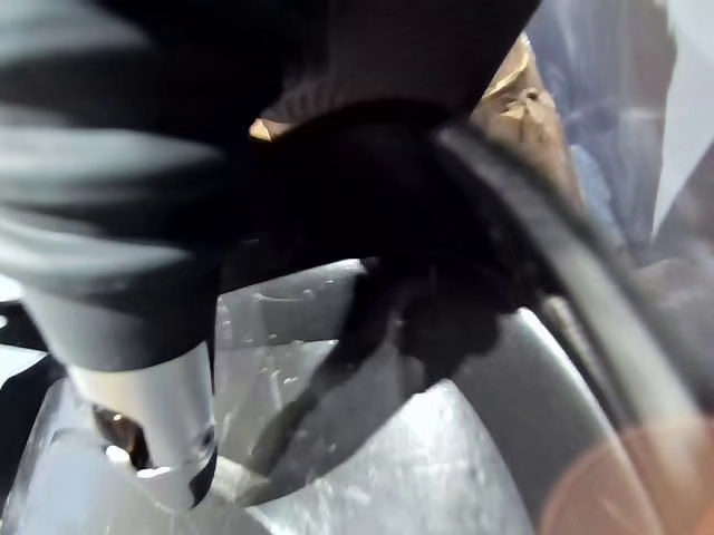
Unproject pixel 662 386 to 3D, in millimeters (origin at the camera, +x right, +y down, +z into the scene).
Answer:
(60, 19, 65)

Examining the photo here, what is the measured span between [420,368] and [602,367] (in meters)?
0.036

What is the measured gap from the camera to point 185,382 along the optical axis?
69 millimetres

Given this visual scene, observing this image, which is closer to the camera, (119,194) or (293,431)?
(119,194)

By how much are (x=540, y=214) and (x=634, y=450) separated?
1.87 inches

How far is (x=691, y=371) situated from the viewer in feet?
0.219

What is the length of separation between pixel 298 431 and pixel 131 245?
9.0 centimetres

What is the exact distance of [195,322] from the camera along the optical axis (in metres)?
0.063

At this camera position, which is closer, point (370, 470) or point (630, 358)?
point (630, 358)

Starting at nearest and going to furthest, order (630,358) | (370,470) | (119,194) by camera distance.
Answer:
(119,194)
(630,358)
(370,470)

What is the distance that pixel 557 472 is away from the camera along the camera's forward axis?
70 mm

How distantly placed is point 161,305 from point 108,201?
1.7 cm

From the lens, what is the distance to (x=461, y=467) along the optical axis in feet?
0.253

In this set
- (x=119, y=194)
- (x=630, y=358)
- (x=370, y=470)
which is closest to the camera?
(x=119, y=194)

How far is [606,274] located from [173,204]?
3.17 inches

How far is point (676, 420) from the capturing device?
0.204ft

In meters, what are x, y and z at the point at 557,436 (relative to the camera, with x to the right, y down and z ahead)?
(0.044, 0.031, 0.071)

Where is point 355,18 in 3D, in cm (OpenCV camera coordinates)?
(0.3, -4.7, 6.2)

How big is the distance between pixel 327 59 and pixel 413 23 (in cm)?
1.7

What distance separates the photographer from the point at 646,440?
6.4 centimetres

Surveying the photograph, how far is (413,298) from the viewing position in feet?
0.288

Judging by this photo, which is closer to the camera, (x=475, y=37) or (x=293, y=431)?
(x=475, y=37)

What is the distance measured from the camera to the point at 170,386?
0.221ft
